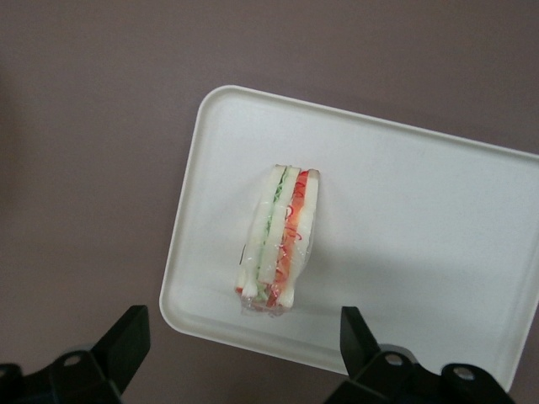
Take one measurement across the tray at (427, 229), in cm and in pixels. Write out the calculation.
Actual size ≈ 26.9 cm
Opposite edges: (330, 369), (387, 121)
Apparent size = √((387 − 330)² + (369 − 121)²) = 254 px
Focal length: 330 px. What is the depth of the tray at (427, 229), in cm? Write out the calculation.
Depth = focal length × actual size / apparent size = 330 × 26.9 / 254 = 34.9 cm
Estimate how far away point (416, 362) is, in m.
0.107
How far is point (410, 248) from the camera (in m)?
0.338
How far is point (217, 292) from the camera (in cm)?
35.4
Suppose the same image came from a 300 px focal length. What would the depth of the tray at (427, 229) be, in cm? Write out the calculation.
Depth = focal length × actual size / apparent size = 300 × 26.9 / 254 = 31.8 cm
